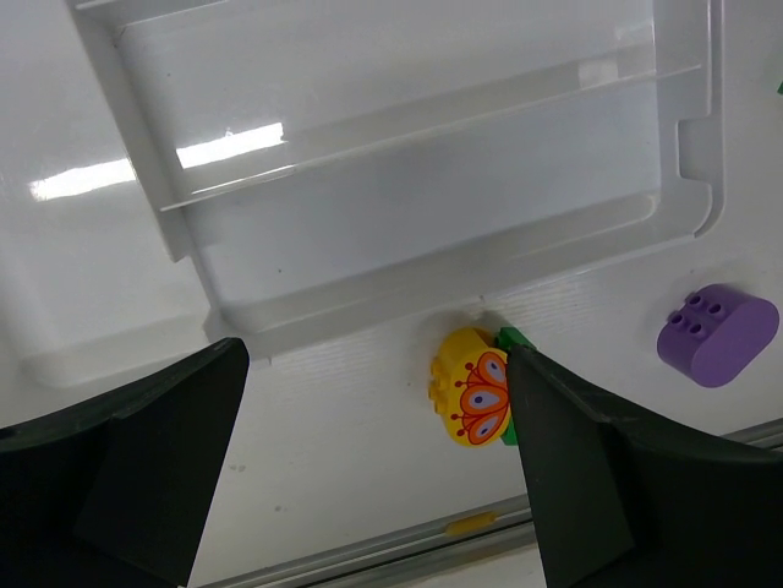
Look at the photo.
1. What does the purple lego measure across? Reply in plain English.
It's about 59 millimetres across.
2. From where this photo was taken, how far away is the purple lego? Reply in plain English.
Approximately 280 millimetres.
